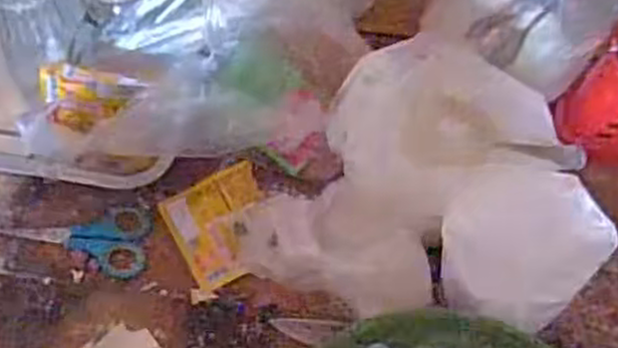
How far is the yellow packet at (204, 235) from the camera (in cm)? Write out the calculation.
Endpoints: (198, 181), (244, 276)
True size ≈ 8.4 cm
Size in the image = sqrt((244 - 198)^2 + (276 - 181)^2) = 106 px
Focal length ≈ 780 px
Depth = focal length * true size / size in the image = 780 * 8.4 / 106 = 61.8 cm
